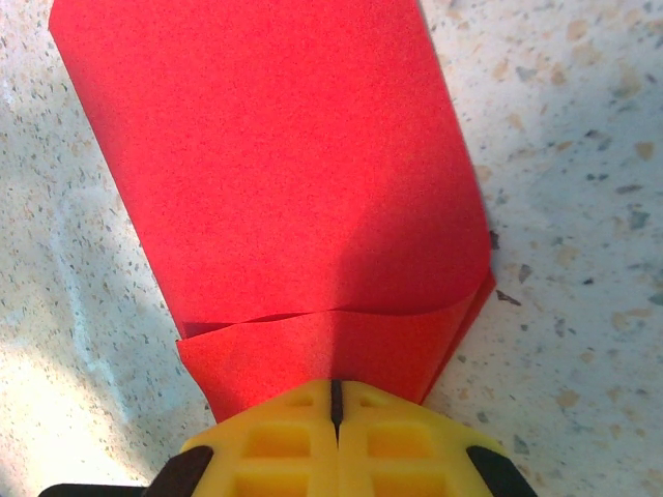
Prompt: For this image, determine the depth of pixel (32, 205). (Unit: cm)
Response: approximately 16.1 centimeters

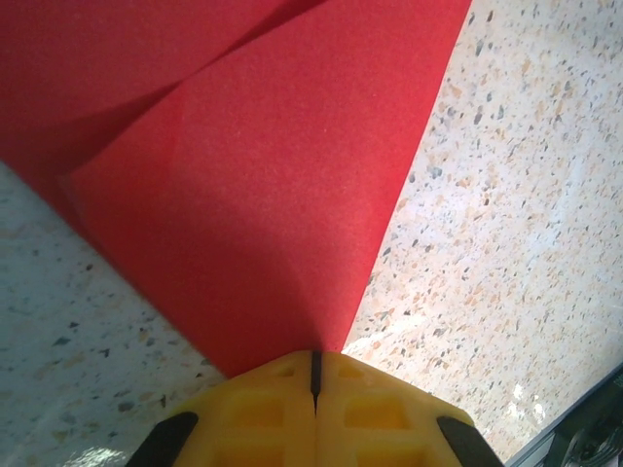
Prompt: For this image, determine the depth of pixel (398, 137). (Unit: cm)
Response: approximately 8.3 centimeters

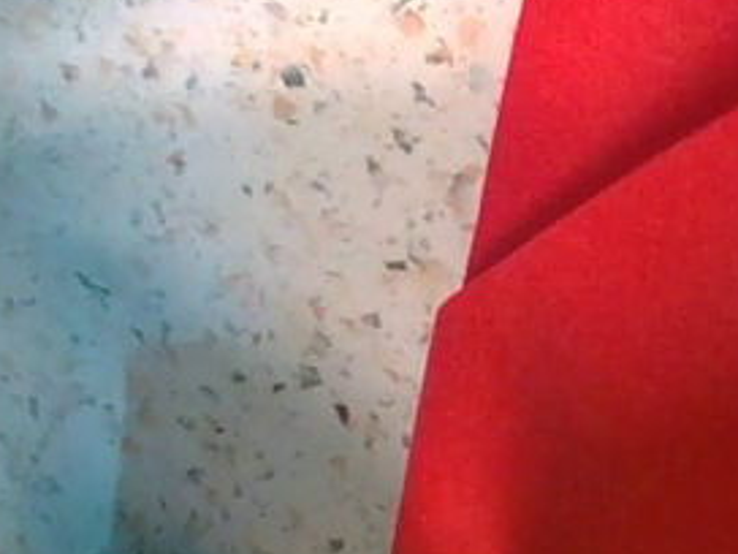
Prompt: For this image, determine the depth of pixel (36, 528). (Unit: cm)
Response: approximately 16.2 centimeters

